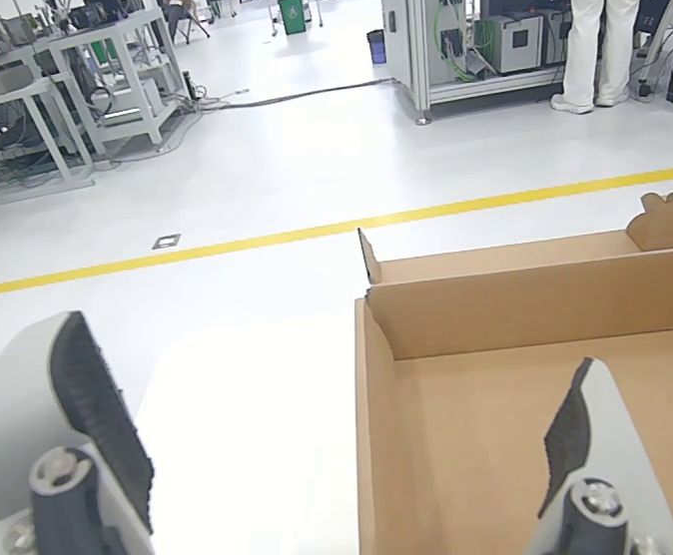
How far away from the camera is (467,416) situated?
33.2 cm

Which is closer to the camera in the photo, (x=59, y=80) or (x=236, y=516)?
(x=236, y=516)

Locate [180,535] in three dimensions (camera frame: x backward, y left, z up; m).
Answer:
(-0.295, 0.104, -0.170)

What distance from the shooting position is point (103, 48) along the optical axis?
377.2 centimetres

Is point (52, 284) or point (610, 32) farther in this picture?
point (610, 32)

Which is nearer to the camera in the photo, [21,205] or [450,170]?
[450,170]

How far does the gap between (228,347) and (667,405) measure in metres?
0.35

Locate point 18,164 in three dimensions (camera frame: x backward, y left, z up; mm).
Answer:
(-3921, 2602, 933)

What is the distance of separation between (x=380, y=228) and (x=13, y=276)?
1.89m

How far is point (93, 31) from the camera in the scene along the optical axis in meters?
3.31

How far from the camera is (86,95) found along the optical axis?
3701mm

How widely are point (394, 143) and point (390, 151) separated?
112 millimetres

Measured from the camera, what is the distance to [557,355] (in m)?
0.37

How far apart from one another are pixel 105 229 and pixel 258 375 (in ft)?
8.55

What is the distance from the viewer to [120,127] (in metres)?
3.75

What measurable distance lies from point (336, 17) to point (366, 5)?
38.1 centimetres

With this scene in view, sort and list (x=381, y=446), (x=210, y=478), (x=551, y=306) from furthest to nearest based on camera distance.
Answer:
(x=551, y=306)
(x=210, y=478)
(x=381, y=446)

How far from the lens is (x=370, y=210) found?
233.2 centimetres

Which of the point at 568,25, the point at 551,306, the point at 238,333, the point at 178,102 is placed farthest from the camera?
the point at 178,102

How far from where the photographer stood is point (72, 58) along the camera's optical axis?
3.65m

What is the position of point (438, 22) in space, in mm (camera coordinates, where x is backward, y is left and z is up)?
(-2970, -601, 1494)

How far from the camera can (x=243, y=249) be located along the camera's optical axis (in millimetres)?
2220
